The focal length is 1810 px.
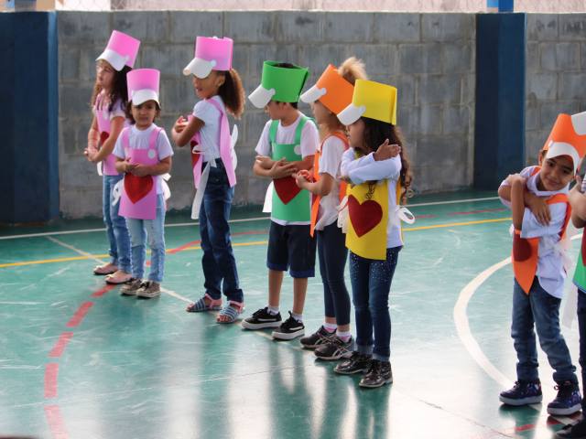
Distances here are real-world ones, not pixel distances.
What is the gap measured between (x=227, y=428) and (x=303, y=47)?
11260 mm

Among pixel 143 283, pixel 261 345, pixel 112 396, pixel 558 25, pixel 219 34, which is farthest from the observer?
pixel 558 25

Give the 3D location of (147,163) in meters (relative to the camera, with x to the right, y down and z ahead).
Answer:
(-0.98, -0.38, 12.26)

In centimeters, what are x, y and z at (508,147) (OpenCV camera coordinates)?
(251, -84, 2109)

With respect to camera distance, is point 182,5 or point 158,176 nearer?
point 158,176

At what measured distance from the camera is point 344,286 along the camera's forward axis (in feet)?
33.0

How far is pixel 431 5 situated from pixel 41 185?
601cm

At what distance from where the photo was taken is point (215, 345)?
10414mm

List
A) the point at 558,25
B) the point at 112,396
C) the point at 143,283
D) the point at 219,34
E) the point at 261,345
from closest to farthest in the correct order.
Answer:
1. the point at 112,396
2. the point at 261,345
3. the point at 143,283
4. the point at 219,34
5. the point at 558,25

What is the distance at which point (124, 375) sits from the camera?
9.40 meters

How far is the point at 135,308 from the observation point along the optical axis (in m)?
11.9

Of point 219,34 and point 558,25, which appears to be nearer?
point 219,34

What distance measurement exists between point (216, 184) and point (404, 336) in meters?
1.57

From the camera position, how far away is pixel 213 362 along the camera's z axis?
32.3 feet

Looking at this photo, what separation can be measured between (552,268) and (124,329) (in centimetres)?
353

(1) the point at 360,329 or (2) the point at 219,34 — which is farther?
(2) the point at 219,34

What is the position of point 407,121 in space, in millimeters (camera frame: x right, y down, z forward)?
(1293, -1108, 20350)

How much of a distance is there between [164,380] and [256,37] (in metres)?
9.71

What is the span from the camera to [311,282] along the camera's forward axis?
13.1 m

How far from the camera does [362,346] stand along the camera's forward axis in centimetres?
950

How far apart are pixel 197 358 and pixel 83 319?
162 centimetres

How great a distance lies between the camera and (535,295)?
833cm

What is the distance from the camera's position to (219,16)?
18.2 m
